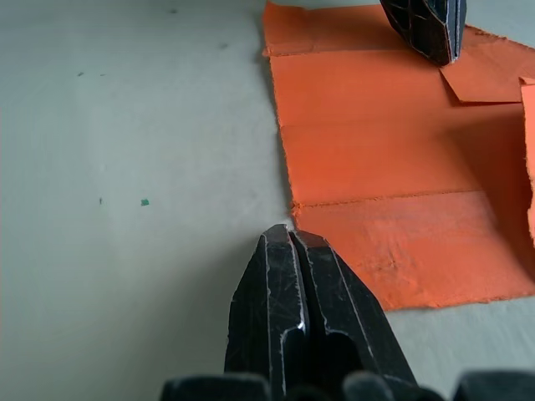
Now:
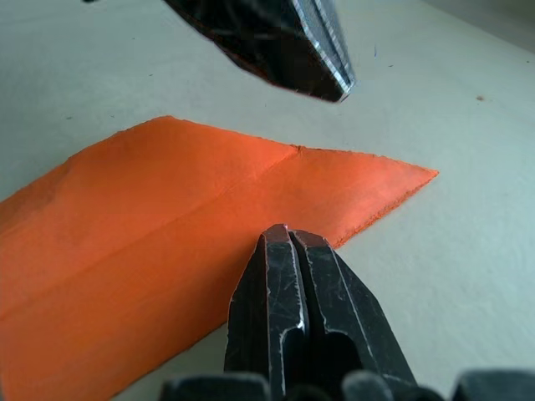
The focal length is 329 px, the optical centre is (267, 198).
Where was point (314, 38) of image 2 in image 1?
moved
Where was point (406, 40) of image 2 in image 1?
out of view
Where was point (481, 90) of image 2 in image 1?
out of view
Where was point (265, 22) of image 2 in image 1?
moved
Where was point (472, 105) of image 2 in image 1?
out of view
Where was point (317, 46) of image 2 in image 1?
moved
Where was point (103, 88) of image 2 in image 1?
out of view
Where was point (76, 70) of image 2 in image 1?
out of view
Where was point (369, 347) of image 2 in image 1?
on the gripper
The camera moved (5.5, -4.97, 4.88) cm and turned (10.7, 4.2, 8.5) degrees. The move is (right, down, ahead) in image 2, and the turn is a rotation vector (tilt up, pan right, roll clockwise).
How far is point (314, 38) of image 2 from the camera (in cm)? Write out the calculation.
In image 1: it moved, so can't triangulate
Estimated depth: about 7.3 cm
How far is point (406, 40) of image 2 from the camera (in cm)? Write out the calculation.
In image 1: out of view, so can't triangulate
Estimated depth: about 18.9 cm
